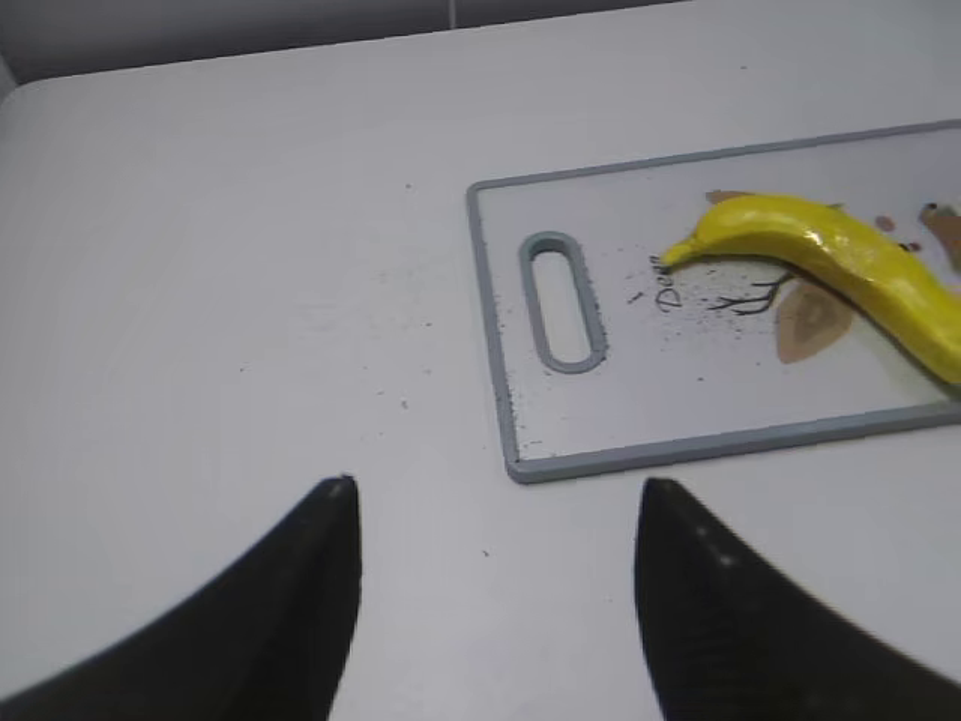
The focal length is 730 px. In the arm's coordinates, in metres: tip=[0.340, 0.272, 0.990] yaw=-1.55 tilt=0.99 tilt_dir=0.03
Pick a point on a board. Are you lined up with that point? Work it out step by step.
Board: at (512, 434)
Where the gripper would land, going straight down: below the image
Gap right in the image ≈ 0.009 m
Gap up in the image ≈ 0.144 m
Image right, in the arm's axes = (cos(yaw), sin(yaw)) = (cos(-1.55), sin(-1.55)) = (0.021, -1.000)
Image up, in the arm's axes = (-sin(yaw), cos(yaw)) = (1.000, 0.021)
Move = gap right * image right + gap up * image up = 0.009 * (0.021, -1.000) + 0.144 * (1.000, 0.021) = (0.144, -0.006) m
Target = tip + move = (0.340, 0.272) + (0.144, -0.006) = (0.484, 0.266) m
Distance to move = sqrt(0.144^2 + (-0.006)^2) = 0.144 m
Lined up (within 0.02 m)? 0.144 >= 0.02, so no
